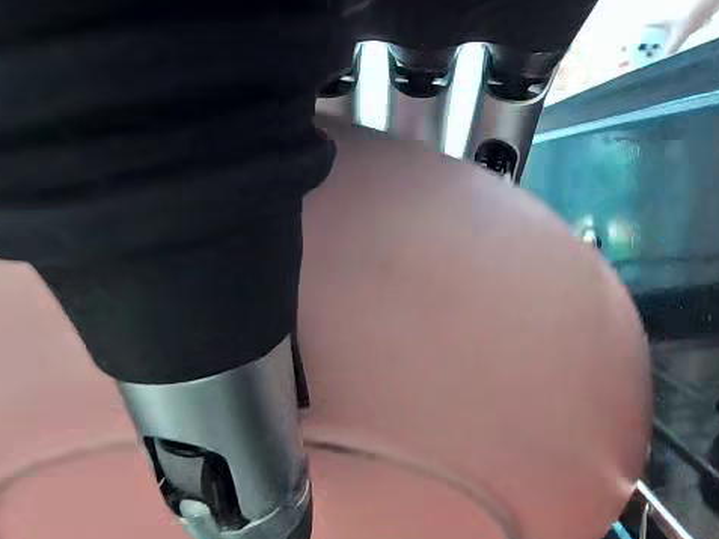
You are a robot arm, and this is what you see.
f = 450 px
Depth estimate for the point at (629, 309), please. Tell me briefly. 10.8 centimetres or so.
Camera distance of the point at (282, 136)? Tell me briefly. The depth is 5.1 centimetres.
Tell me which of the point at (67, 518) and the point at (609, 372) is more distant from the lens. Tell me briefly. The point at (67, 518) is further away.
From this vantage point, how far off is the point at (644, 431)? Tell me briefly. Looks like 10.3 centimetres.
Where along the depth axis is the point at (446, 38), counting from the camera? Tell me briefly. About 8.3 centimetres.
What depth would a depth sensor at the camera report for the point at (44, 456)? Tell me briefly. 9.8 centimetres.
